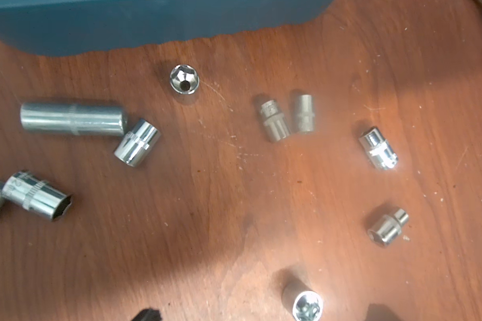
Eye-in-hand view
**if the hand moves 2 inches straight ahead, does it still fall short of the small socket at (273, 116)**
Yes

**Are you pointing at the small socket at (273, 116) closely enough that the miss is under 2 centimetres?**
No

